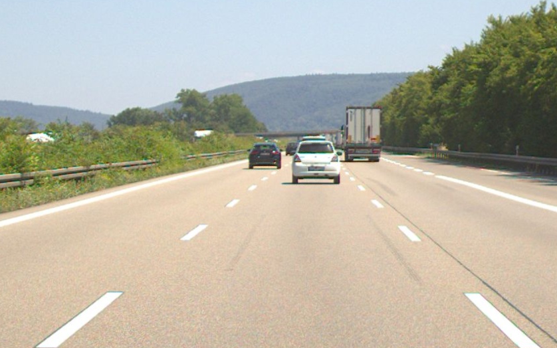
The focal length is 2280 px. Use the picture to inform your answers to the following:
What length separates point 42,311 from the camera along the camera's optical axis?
19.5 metres

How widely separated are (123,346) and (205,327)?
5.51 feet

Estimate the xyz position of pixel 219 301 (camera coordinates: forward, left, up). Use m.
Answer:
(20.94, 0.55, -1.16)

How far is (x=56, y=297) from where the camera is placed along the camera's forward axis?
2167 cm

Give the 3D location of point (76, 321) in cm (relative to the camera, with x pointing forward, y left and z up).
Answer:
(1880, 166, -121)

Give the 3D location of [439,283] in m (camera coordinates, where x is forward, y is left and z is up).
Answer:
(24.21, -1.70, -1.16)

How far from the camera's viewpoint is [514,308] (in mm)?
20436

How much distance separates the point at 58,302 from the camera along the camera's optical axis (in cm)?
2061

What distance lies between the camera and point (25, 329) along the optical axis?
1787 cm

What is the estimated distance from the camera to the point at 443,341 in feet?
56.9

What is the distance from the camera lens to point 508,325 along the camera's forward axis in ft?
61.4

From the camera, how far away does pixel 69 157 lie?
6398 cm

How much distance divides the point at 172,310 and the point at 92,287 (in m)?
3.05

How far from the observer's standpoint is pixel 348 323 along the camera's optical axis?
1888cm
